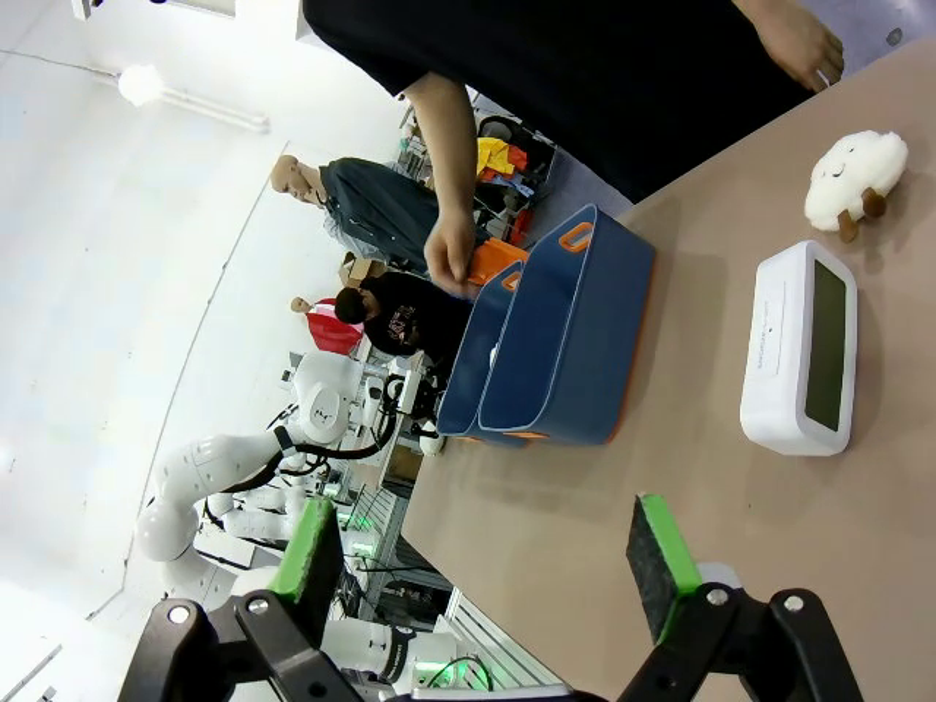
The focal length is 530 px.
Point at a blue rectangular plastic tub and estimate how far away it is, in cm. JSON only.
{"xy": [557, 383], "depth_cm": 52.6}
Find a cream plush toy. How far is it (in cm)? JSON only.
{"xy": [853, 179], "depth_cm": 29.8}
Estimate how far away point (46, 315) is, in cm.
356.0
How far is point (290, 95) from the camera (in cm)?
418.5
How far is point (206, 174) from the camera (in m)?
4.327
